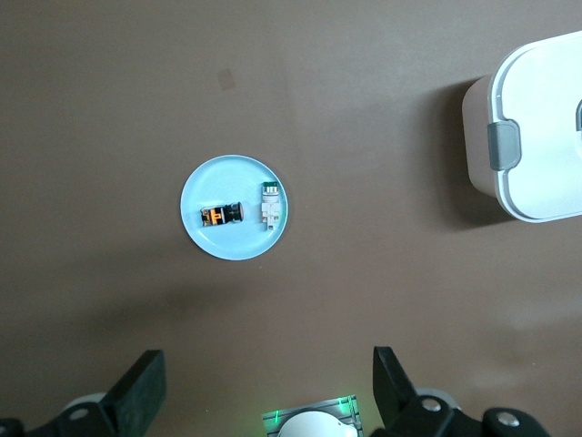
distance camera the point at [435, 35]
Tell me briefly.
0.574 m from the camera.

Any idea how far the point at [25, 84] is from the point at [337, 35]? Tell me briefly.
Around 0.515 m, point to point.

What is the depth value of the point at [385, 218]? Tell me briefly.
Approximately 0.637 m.

